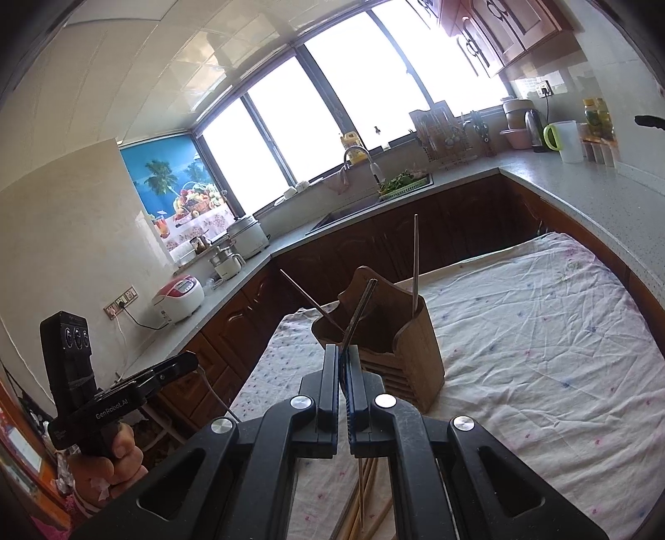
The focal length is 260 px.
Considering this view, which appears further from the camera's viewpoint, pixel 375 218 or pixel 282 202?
pixel 282 202

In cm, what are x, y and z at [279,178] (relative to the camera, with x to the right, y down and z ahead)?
(-51.3, -94.6, 209.6)

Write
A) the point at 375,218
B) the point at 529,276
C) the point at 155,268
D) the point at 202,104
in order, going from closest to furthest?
the point at 529,276, the point at 375,218, the point at 155,268, the point at 202,104

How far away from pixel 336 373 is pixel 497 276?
46.5 centimetres

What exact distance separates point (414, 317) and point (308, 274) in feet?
4.49

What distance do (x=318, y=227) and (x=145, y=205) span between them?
1368 millimetres

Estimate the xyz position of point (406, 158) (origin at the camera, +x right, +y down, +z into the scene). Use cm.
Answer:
(45.5, -83.8, 150.1)

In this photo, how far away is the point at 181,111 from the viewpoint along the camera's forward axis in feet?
5.12

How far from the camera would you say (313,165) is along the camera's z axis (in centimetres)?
196.7

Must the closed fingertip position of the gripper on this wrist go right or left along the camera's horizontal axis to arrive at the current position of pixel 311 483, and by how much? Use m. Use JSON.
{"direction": "left", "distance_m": 0.036}

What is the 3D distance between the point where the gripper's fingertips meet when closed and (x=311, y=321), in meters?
0.55

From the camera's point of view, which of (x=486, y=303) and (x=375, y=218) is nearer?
(x=486, y=303)

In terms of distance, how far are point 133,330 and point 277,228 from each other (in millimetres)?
1447

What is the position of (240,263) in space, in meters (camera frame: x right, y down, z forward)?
(-0.665, -0.143, 1.661)

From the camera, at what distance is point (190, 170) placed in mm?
1911

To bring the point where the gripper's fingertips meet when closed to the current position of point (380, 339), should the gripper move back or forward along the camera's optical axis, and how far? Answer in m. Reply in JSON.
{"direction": "forward", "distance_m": 0.177}

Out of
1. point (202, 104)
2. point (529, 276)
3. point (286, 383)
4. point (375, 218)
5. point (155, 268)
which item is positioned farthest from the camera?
point (202, 104)

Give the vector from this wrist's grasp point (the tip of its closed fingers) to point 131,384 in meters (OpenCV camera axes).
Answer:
(-0.151, 0.036, 0.001)

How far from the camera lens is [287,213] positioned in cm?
206.1

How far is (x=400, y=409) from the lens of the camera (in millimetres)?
74

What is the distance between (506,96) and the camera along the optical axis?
1129mm

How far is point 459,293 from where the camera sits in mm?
460

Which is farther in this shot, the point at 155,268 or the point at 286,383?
the point at 155,268

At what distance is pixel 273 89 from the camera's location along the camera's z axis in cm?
165.9

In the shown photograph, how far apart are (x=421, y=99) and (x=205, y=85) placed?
1739 mm

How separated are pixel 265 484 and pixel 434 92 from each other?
205.2 centimetres

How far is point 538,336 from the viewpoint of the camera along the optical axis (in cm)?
27.9
